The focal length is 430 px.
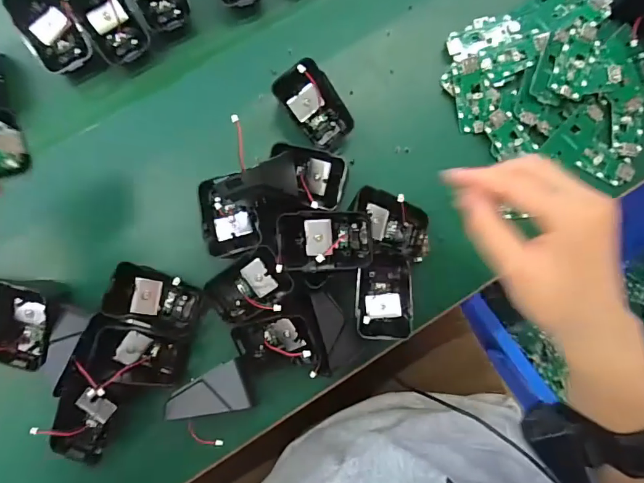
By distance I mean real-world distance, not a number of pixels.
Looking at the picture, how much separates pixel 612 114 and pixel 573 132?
43 mm

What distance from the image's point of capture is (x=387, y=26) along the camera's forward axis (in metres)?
0.402

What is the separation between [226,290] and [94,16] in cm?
26.2

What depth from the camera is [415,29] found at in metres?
0.401

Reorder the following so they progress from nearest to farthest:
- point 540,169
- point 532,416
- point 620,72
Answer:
point 540,169, point 532,416, point 620,72

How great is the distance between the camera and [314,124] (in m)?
0.373

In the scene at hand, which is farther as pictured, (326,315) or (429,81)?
(429,81)

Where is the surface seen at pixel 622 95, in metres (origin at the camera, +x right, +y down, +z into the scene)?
(0.272, -0.133, 0.392)

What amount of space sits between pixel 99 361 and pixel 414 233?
26.8cm

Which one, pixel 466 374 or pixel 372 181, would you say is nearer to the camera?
pixel 372 181

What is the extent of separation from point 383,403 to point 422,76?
33.3cm

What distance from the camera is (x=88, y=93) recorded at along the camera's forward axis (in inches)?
15.34

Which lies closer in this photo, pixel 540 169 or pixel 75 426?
pixel 540 169

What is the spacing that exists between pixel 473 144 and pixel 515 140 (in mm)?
36

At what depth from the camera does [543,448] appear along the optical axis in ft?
0.985

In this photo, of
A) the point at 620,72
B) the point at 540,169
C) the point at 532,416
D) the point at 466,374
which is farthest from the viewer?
the point at 466,374

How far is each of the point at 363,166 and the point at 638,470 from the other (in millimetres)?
295

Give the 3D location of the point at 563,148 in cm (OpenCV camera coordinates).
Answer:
(21.9, -8.4, 39.2)

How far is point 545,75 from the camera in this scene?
1.256 ft

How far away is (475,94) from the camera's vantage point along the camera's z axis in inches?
15.18

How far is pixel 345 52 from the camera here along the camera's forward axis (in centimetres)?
39.9

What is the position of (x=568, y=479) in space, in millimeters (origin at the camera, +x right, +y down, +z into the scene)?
(169, 164, 298)

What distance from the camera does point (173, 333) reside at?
34.3cm
